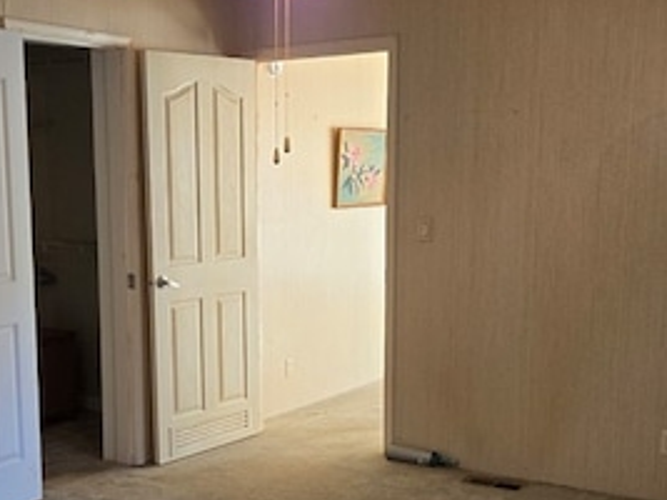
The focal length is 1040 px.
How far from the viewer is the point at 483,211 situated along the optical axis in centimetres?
515

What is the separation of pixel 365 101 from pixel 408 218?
1.97 metres

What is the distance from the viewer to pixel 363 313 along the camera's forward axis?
7.21 metres

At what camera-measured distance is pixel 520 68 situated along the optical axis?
16.5ft

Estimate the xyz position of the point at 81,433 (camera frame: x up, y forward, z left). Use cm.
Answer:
(-107, 592, 148)

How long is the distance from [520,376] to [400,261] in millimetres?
839

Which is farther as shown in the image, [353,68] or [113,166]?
[353,68]

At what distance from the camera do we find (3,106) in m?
4.34

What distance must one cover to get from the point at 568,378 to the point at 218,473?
174 cm

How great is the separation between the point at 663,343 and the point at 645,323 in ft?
0.38

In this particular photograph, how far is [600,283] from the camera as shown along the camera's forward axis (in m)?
4.86

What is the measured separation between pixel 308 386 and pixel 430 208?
1.85 meters

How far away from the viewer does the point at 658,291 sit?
4.74 meters

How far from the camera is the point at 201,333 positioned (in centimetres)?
543

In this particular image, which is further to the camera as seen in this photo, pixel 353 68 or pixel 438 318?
pixel 353 68

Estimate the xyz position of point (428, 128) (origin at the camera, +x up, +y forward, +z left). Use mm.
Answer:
(583, 5285, -456)

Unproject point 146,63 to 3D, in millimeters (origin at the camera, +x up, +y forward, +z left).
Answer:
(885, 5079, 907)

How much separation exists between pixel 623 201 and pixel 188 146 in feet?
6.90

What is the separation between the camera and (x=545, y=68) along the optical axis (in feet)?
16.3

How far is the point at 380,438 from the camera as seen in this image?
578 centimetres
